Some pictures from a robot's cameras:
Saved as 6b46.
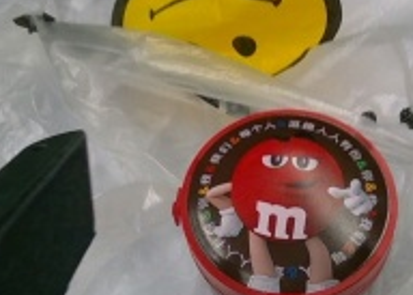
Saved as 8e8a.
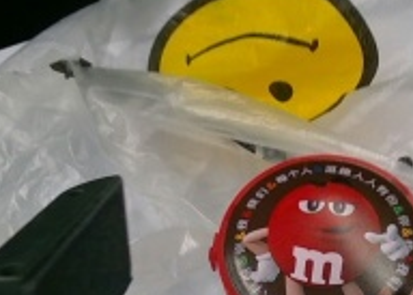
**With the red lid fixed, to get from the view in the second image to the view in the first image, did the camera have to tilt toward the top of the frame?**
no

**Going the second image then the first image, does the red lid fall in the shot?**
no

